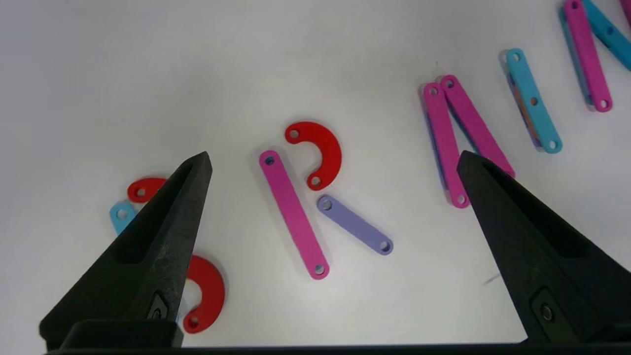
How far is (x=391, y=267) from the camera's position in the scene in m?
0.317

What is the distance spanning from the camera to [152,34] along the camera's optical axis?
0.988 ft

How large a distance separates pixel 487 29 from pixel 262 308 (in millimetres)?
374

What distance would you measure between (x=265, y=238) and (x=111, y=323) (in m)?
0.246

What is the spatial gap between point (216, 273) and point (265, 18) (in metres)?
0.250

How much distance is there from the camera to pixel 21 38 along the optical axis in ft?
0.944

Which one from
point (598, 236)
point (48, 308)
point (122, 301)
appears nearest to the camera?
point (122, 301)

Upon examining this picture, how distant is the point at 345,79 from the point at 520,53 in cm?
19.2

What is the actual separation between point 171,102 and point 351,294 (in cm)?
25.3

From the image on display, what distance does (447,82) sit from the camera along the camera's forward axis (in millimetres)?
326

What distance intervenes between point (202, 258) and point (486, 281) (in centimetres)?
28.7

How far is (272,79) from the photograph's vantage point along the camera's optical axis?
312mm

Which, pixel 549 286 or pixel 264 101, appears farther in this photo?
pixel 264 101

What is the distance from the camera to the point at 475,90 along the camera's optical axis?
13.28 inches

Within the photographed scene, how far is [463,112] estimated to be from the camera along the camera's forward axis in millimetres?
322

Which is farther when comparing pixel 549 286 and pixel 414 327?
pixel 414 327

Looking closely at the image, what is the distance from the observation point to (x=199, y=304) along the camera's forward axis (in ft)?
0.944

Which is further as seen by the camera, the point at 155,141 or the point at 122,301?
the point at 155,141

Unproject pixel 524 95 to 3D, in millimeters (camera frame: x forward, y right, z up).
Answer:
(332, 224, 84)

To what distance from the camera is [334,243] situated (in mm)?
312

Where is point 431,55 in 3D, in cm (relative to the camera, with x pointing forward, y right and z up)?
(33.3, 12.5, 12.6)

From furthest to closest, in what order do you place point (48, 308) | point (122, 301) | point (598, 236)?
point (598, 236) → point (48, 308) → point (122, 301)

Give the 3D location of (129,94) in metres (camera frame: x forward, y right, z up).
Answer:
(0.296, -0.171, 0.075)
